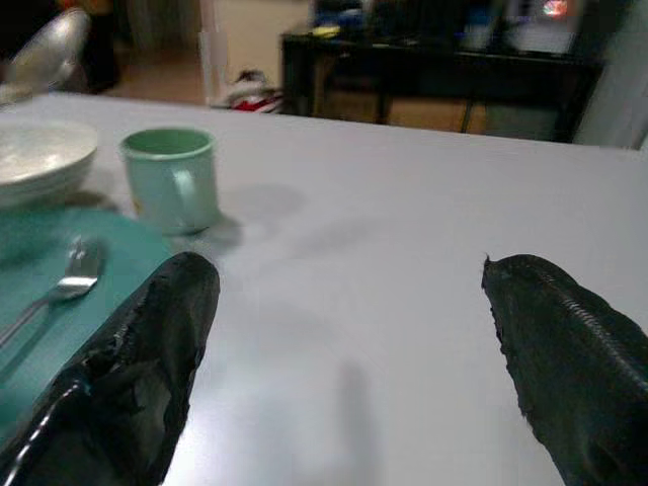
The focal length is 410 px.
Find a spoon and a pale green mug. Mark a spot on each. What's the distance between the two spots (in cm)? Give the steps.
Spoon: at (44, 63), depth ≈ 20.2 cm
Pale green mug: at (169, 161), depth ≈ 32.5 cm
Difference in the image plane ≈ 2.9 cm
Depth difference = 32.5 − 20.2 = 12.3 cm
Distance = √(difference in the image plane² + depth difference²) = √(2.9² + 12.3²) = 12.6 cm
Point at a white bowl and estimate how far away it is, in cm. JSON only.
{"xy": [46, 156], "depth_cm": 40.9}
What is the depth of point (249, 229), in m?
0.383
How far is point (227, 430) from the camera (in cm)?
21.6
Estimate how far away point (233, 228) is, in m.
0.383
